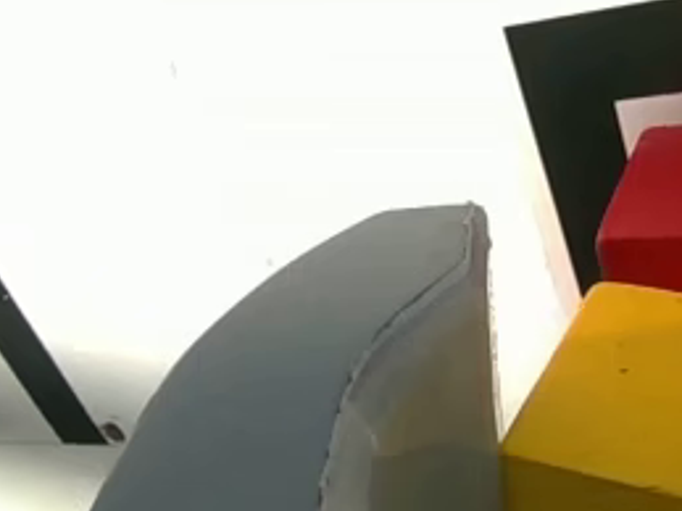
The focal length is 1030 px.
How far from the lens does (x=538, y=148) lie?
20.7 cm

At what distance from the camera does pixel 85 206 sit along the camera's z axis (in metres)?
0.275

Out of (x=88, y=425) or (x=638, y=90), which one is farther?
(x=88, y=425)

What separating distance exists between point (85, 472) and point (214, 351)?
0.888ft

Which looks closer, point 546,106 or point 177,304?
point 546,106

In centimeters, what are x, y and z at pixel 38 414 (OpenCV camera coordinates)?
(-9.5, 5.1, 34.0)

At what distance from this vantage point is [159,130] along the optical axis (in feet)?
0.817

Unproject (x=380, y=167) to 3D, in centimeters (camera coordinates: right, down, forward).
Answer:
(0.9, -1.9, 22.7)

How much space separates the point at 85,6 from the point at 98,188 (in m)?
0.049

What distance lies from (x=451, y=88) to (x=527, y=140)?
1.9cm

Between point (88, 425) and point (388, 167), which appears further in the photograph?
point (88, 425)

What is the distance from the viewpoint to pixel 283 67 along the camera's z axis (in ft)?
0.733

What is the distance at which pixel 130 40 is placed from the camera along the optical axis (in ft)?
0.778

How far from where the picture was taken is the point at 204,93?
0.777 ft

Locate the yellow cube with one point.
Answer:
[670, 441]

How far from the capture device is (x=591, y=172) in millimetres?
205

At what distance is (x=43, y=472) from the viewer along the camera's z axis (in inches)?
14.19

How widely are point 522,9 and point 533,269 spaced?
0.060 metres
